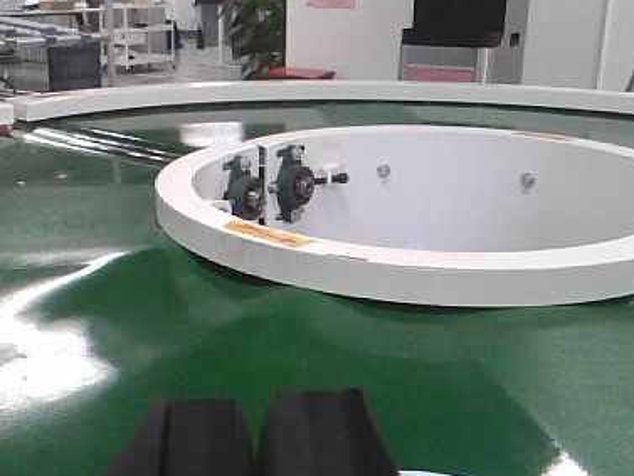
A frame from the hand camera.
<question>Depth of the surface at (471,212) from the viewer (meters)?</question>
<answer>1.202 meters</answer>
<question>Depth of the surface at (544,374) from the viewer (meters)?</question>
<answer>0.554 meters</answer>
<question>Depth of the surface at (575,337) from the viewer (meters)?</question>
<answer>0.613 meters</answer>
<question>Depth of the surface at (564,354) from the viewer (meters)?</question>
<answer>0.584 meters</answer>
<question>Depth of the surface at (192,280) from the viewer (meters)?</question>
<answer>0.693 meters</answer>
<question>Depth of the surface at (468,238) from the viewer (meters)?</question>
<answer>1.211 meters</answer>
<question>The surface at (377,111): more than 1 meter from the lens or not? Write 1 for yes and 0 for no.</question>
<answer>1</answer>
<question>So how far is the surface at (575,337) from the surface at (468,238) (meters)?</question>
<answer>0.603 meters</answer>
